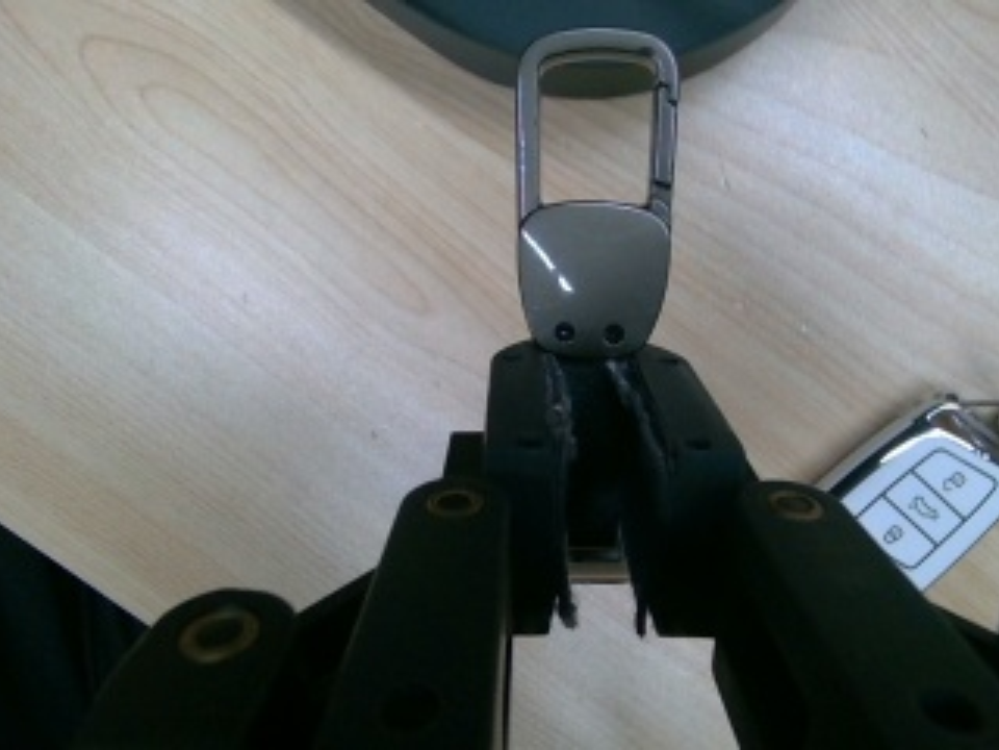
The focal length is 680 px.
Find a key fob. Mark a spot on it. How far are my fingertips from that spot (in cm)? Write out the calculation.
Where the fingertips would meet: at (583, 414), depth ≈ 11.2 cm
Key fob: at (928, 482), depth ≈ 18.3 cm
Forward = object depth − fingertip depth = 18.3 − 11.2 = 7.1 cm
Right of the fingertips ≈ 10.0 cm
Down from the fingertips ≈ 2.3 cm
Total distance = √(forward² + right² + down²) = √(7.1² + 10.0² + 2.3²) = 12.5 cm
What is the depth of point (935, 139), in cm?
18.8
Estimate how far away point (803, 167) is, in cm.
19.0
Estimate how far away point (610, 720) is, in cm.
21.1
